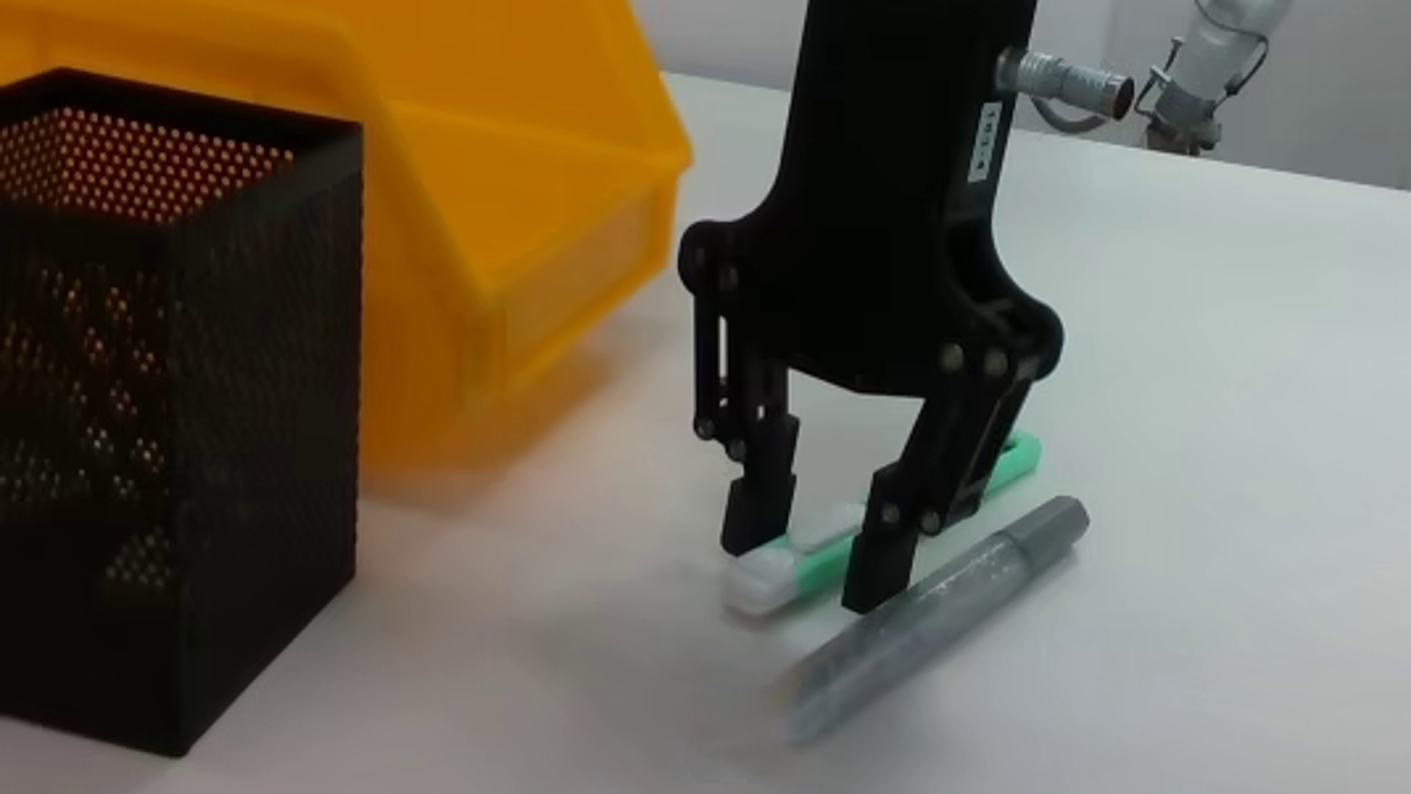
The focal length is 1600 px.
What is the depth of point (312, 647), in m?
0.347
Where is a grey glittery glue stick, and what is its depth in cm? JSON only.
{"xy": [937, 626], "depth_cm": 36.4}
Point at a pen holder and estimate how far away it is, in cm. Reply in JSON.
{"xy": [159, 402], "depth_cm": 28.2}
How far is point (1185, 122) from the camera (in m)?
1.983
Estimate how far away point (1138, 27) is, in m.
2.473
